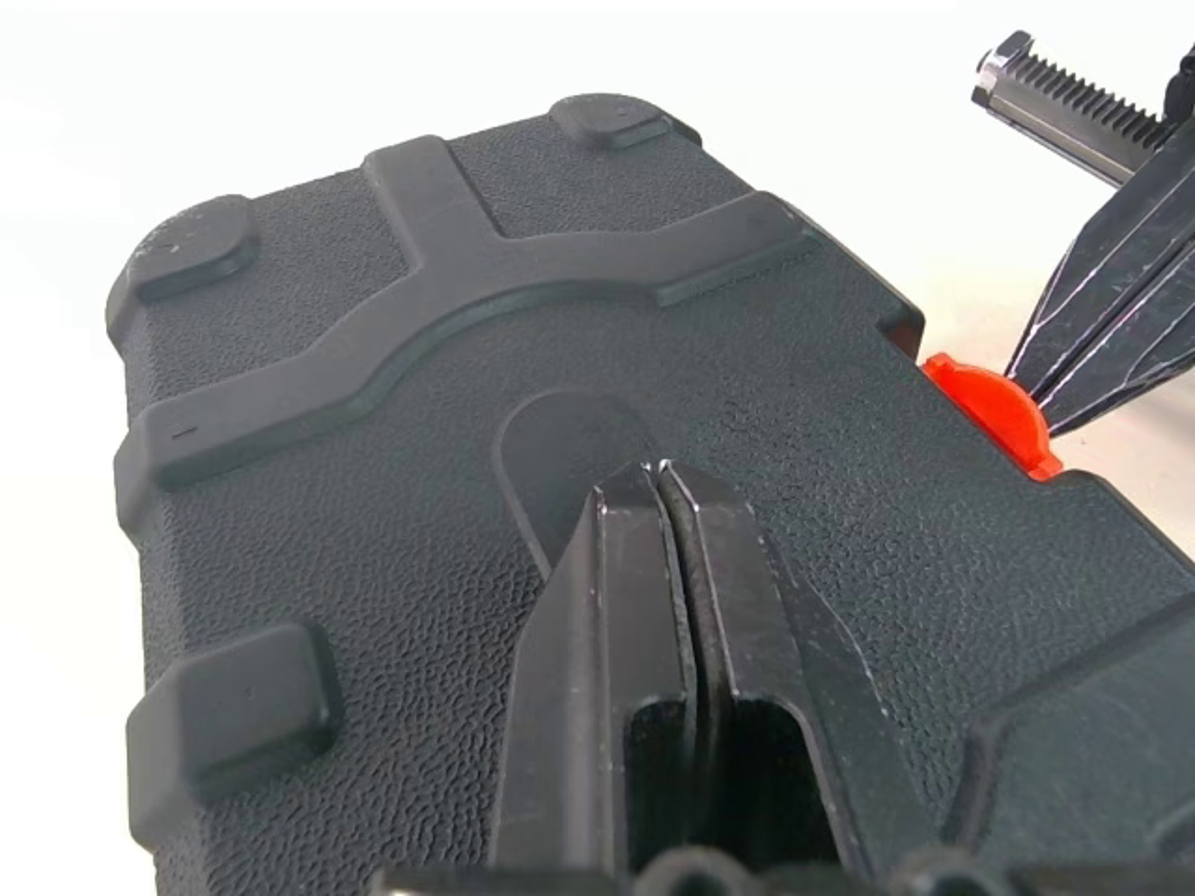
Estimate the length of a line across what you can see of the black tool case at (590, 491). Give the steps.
Actual span ≈ 15.7 cm
Opposite edges: (118, 505), (1096, 477)
Span in the image = √((1096 − 118)² + (505 − 477)²) = 978 px
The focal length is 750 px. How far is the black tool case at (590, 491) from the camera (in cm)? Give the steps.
Depth = focal length × actual span / span in the image = 750 × 15.7 / 978 = 12.0 cm
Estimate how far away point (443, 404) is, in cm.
12.2
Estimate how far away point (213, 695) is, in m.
0.088
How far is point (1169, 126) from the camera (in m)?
0.143
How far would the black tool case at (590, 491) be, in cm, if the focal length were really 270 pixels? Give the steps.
Depth = focal length × actual span / span in the image = 270 × 15.7 / 978 = 4.3 cm
